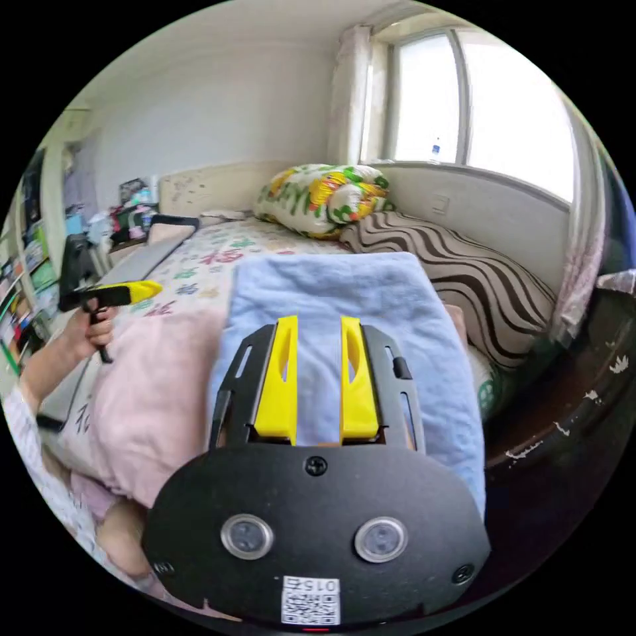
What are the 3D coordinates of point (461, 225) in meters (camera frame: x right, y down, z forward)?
(0.605, -0.400, 0.579)

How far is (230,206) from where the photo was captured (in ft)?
5.395

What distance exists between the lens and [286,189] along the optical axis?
104.2 cm

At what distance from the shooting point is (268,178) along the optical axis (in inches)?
61.71

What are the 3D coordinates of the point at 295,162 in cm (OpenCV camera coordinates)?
(-23.6, -164.3, 150.8)

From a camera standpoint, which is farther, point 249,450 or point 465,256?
point 465,256

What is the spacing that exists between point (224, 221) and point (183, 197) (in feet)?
2.444

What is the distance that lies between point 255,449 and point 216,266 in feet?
2.899

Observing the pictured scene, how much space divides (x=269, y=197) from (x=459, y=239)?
1.344 meters

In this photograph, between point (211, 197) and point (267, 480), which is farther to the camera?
point (211, 197)

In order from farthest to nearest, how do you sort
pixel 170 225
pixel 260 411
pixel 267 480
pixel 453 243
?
1. pixel 170 225
2. pixel 453 243
3. pixel 260 411
4. pixel 267 480

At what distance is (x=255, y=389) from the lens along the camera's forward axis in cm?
7.1

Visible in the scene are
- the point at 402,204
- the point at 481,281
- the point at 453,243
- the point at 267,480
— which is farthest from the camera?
the point at 402,204

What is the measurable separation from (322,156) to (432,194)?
4.744 feet

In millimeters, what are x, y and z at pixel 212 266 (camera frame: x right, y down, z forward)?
(-485, -248, 751)

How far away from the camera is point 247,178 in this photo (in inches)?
60.40

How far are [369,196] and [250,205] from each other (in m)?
1.407

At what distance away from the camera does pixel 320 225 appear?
93.4 cm

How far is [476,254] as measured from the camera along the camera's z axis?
440mm

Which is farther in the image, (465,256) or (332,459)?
(465,256)

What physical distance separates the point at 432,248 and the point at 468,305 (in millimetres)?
251

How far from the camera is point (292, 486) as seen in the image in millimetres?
38

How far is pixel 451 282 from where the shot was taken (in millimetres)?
438
